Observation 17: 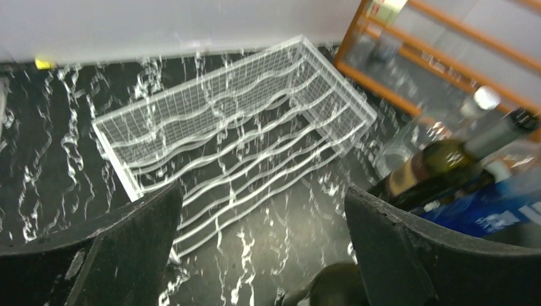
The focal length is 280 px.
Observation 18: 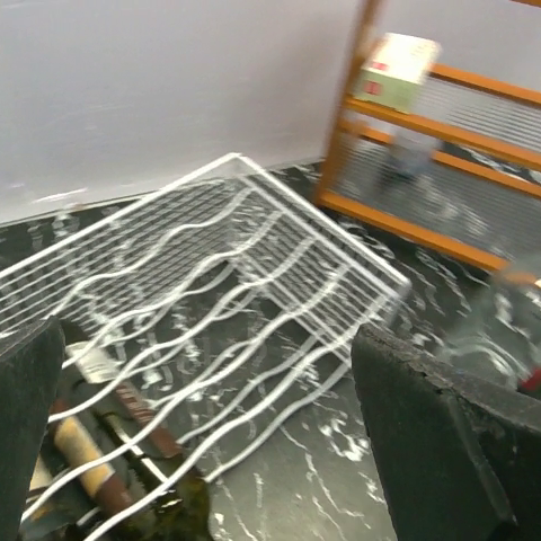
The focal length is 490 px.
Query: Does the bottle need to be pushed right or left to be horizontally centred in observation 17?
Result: left
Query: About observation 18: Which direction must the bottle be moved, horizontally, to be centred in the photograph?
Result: left
